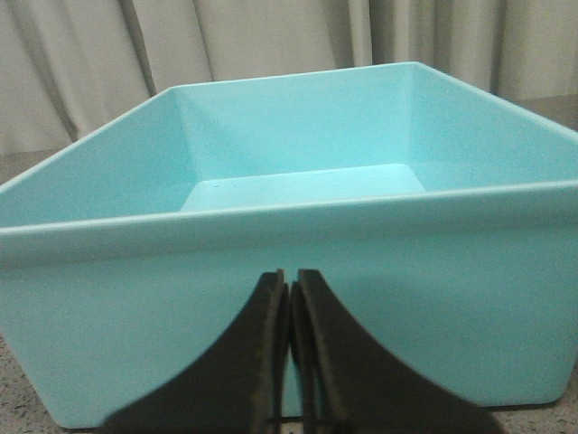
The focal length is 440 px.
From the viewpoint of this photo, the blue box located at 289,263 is 15.0 centimeters away.
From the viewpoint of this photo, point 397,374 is 7.0 centimeters away.
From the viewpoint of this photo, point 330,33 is 62.4 centimeters away.
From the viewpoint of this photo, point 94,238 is 14.4 centimeters away.
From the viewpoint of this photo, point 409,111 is 40.6 centimeters away.
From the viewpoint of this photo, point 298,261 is 15.0 centimeters away.
